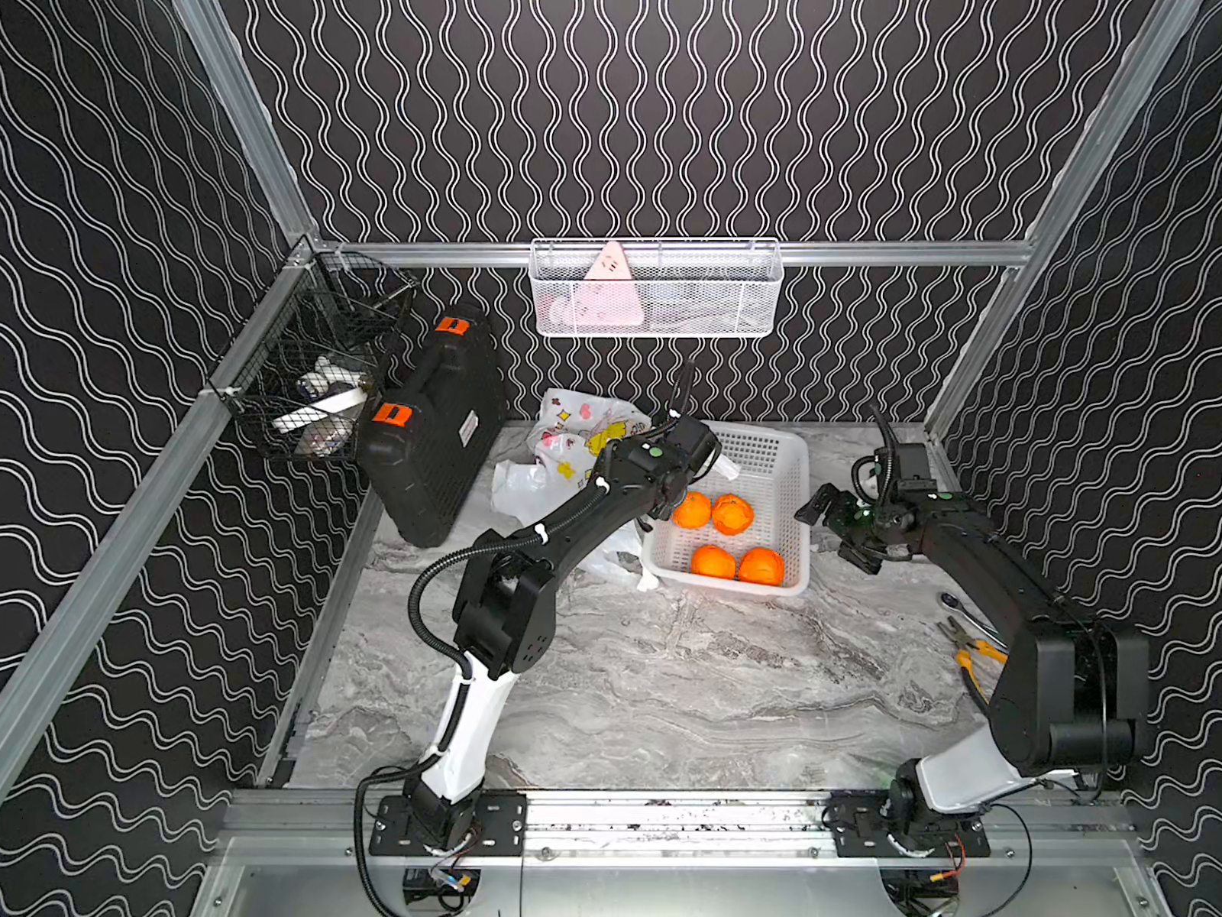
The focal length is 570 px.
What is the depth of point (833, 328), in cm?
108.5
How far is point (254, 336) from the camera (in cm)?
78.7
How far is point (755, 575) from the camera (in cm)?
94.0
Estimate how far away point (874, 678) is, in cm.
88.8
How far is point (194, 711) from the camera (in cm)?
71.0
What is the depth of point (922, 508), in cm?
63.7
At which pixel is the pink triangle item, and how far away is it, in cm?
(608, 296), 88.0 cm
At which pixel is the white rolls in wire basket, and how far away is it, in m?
(333, 395), 0.768 m
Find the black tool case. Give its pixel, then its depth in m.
(425, 448), 0.898 m
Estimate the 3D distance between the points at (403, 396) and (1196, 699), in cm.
110.9
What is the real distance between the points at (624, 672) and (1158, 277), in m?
0.899
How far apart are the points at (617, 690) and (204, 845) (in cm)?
56.3
